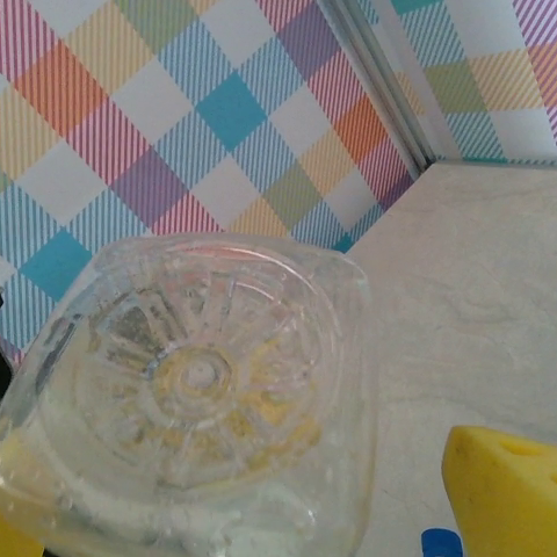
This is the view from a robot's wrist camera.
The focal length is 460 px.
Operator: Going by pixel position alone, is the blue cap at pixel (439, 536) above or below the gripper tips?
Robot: The blue cap at pixel (439, 536) appears below the gripper tips in the photo.
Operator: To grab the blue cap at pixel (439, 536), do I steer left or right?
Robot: Right, as far as I can tell.
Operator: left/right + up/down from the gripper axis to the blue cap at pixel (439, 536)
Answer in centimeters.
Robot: Move 15.5 cm right and 27.5 cm down.
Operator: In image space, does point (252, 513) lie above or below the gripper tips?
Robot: Point (252, 513) appears below the gripper tips in the shot.
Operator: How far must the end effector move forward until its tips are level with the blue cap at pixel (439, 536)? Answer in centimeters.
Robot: Approximately 16.9 cm.
